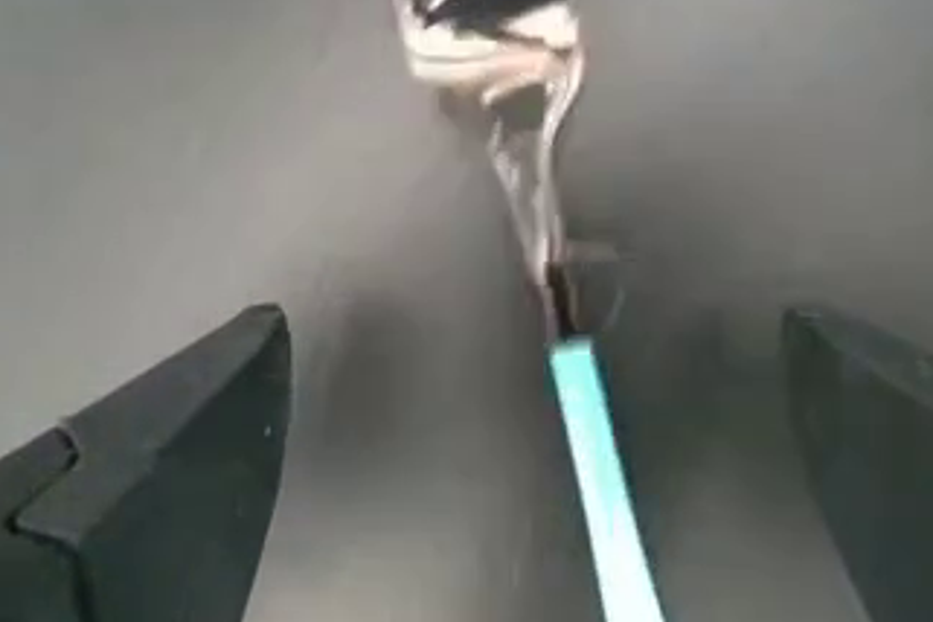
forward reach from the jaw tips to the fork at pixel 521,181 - 1.0 centimeters
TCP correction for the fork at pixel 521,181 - 0.3 centimeters left, 1.8 centimeters up
